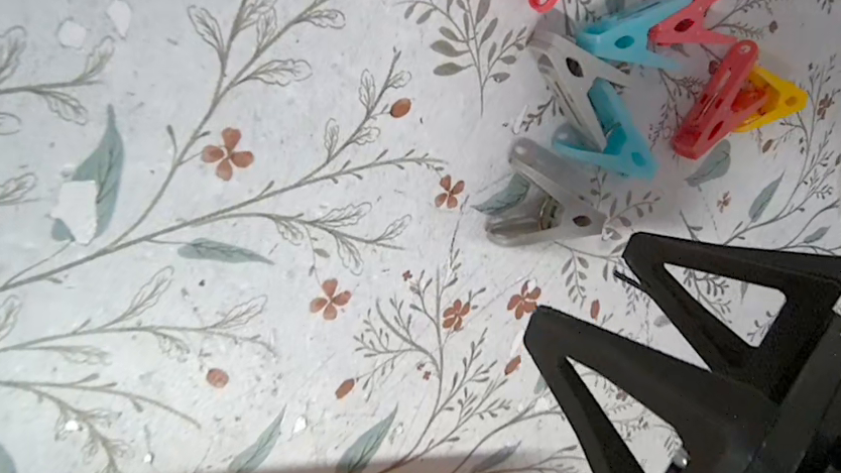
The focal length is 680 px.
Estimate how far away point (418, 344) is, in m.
0.256
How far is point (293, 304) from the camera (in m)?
0.220
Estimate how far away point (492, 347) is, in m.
0.280
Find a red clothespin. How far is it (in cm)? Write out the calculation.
Pixel: (731, 99)
Endpoints: (696, 159), (759, 57)
Span in pixels = sqrt((759 - 696)^2 + (159 - 57)^2) = 120 px
Actual span: about 5.2 cm
Depth = focal length * actual span / span in pixels = 680 * 5.2 / 120 = 29.5 cm
